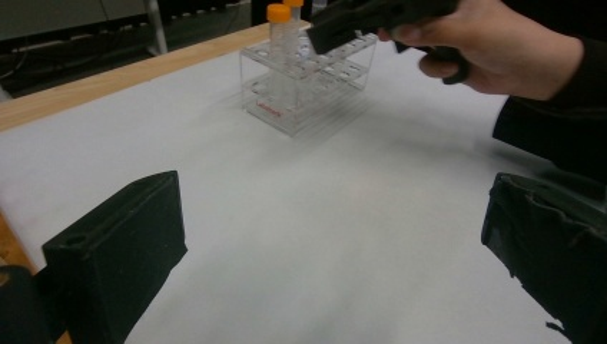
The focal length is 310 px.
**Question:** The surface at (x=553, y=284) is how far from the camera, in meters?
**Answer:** Its depth is about 0.07 meters.

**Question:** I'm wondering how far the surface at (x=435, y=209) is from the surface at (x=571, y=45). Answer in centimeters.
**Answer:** Around 17 centimeters.

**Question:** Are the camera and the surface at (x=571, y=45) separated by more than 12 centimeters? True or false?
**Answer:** true

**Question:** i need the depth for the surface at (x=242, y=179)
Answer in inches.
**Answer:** 11 inches from the camera.

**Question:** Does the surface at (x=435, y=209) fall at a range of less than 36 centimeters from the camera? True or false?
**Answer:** true

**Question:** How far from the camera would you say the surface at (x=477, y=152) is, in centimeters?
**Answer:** It's roughly 35 centimeters from the lens.

